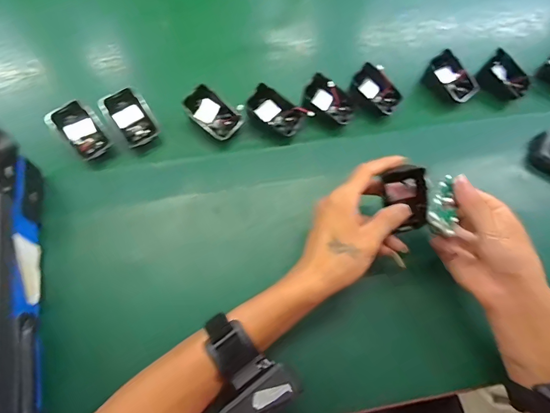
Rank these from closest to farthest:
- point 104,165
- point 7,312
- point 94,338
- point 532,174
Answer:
point 7,312 < point 94,338 < point 104,165 < point 532,174

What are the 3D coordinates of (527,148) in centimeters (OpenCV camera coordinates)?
(32.1, -7.5, 47.8)

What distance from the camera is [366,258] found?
32.8 centimetres

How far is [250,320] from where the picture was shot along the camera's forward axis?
321mm

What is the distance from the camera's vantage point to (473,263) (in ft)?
1.18

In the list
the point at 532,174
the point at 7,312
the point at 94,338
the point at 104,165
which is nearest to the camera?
the point at 7,312

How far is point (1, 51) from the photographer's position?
0.69m

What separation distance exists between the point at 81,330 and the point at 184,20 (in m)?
0.59

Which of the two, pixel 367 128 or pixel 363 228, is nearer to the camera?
pixel 363 228

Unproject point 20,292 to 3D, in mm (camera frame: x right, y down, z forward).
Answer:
(-234, 78, 328)

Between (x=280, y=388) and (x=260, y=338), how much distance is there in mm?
42

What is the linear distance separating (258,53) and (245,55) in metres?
0.03

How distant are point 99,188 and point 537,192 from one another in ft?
1.82

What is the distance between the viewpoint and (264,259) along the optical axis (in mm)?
420

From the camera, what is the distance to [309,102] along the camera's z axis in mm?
453

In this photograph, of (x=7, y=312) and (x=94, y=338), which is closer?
(x=7, y=312)

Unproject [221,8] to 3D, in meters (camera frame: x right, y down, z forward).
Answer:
(-0.104, -0.380, 0.688)

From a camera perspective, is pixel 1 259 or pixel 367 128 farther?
pixel 367 128

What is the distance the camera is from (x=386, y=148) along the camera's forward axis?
50.2 centimetres

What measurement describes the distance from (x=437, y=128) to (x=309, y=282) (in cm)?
30.0

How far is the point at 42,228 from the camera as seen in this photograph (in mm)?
391

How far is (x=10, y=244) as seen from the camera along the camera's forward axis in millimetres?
327

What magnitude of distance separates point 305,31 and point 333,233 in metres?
0.61
